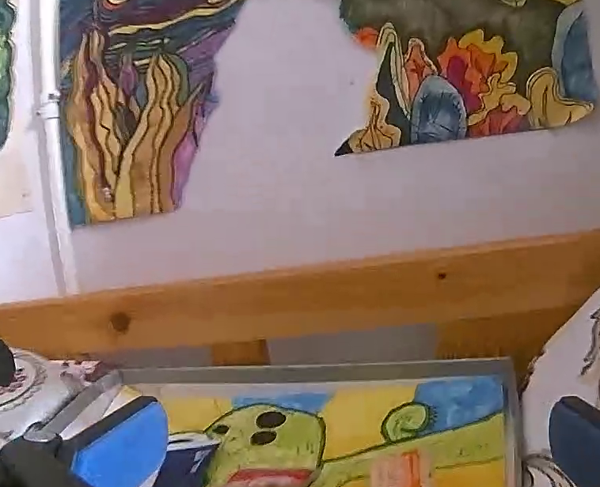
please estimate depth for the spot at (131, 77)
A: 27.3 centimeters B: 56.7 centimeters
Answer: B: 56.7 centimeters
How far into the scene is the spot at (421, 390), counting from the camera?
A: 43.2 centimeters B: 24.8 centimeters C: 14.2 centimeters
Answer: A: 43.2 centimeters
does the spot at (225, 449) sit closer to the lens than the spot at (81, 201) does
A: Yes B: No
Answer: A: Yes
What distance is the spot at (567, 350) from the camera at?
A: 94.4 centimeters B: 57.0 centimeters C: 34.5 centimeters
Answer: C: 34.5 centimeters
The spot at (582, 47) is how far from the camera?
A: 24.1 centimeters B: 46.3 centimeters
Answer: B: 46.3 centimeters
